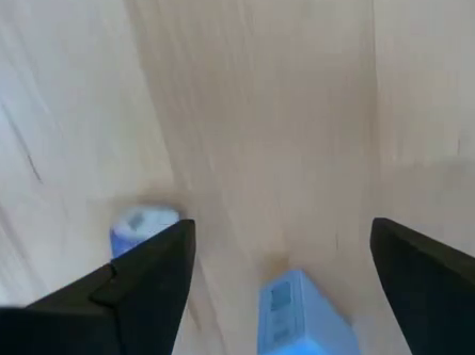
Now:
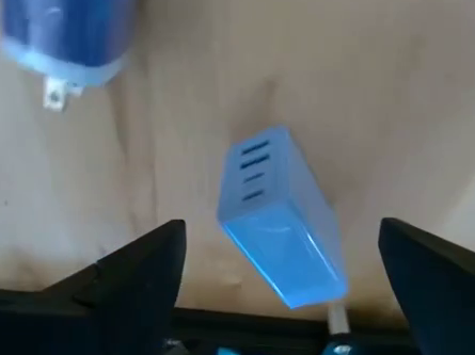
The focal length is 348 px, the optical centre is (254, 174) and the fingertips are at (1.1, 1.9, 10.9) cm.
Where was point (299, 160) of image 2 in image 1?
[316, 295]
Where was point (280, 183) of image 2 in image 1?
[301, 323]
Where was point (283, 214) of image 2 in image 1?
[309, 349]
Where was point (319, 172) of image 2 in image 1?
[337, 298]
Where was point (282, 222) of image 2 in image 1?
out of view
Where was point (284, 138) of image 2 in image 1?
[300, 279]
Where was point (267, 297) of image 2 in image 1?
out of view
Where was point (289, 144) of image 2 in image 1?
[306, 284]
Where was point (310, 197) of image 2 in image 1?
[329, 329]
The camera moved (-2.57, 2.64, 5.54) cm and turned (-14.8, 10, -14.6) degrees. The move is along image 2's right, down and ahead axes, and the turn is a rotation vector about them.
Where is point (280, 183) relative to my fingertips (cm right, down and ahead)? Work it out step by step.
Match in image 1: (301, 323)
Lens distortion: small
Without the rotation = (301, 323) rotated by (14.8, -10, 14.6) degrees = (214, 225)
Disparity in x = 214 - 280 = -66 px
Pixels from centre = 214 - 254 = -40 px
Depth = (focal length * move right - pixels from centre * move ahead) / disparity = (348 * (-2.57) - (-40) * 5.54) / (-66) = (-894.36 - (-221.6)) / (-66) = -672.76 / (-66) = 10.2 cm
Right of the camera = (x - centre x) * depth / focal length = (280 - 254) * 10.2 / 348 = 0.8 cm
Down from the camera = (y - centre y) * depth / focal length = (183 - 174) * 10.2 / 348 = 0.3 cm
From the fingertips = (right, down, depth) - fingertips = (0.8, 0.3, 10.2) - (1.1, 1.9, 10.9) = (-0.3, -1.6, -0.7) cm
Between the fingers? maybe
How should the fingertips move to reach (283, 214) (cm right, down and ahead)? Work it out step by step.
Match in image 1: (309, 349)
Lens distortion: small
Without the rotation = (309, 349) rotated by (14.8, -10, 14.6) degrees = (215, 248)
Disparity in x = 215 - 283 = -68 px
Pixels from centre = 215 - 254 = -39 px
Depth = (focal length * move right - pixels from centre * move ahead) / disparity = (348 * (-2.57) - (-39) * 5.54) / (-68) = (-894.36 - (-216.06)) / (-68) = -678.3 / (-68) = 10.0 cm
Right of the camera = (x - centre x) * depth / focal length = (283 - 254) * 10.0 / 348 = 0.8 cm
Down from the camera = (y - centre y) * depth / focal length = (214 - 174) * 10.0 / 348 = 1.1 cm
From the fingertips = (right, down, depth) - fingertips = (0.8, 1.1, 10.0) - (1.1, 1.9, 10.9) = (-0.3, -0.8, -0.9) cm
Between the fingers? yes
